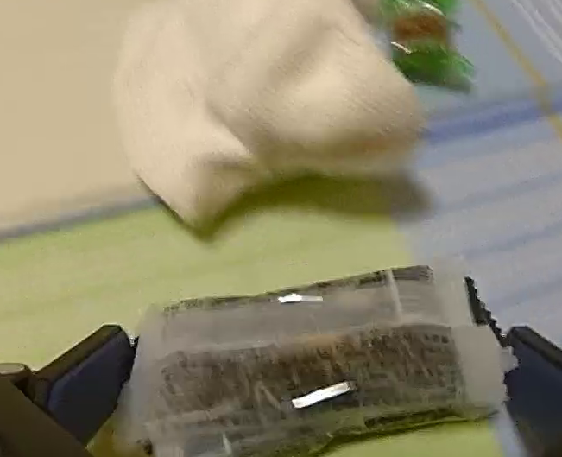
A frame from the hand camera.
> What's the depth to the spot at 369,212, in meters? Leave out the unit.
0.192
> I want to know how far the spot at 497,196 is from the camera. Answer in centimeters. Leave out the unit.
19.3
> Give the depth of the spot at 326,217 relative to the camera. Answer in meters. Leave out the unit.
0.192
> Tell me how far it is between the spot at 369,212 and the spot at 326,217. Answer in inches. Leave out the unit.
0.5
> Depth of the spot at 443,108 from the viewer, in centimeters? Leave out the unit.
21.5
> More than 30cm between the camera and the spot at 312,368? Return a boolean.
False
